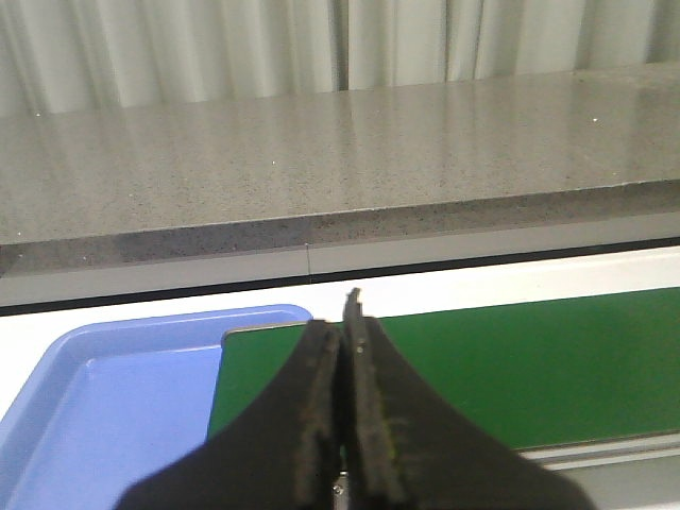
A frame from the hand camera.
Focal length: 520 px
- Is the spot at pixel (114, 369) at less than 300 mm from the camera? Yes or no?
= No
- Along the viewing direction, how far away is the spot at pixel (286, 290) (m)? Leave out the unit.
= 0.635
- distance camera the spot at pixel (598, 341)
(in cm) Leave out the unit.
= 41.0
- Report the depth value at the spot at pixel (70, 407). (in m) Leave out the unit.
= 0.485
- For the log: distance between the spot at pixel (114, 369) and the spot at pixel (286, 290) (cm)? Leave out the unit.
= 20.5
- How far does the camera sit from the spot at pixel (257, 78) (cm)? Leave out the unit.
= 120.8
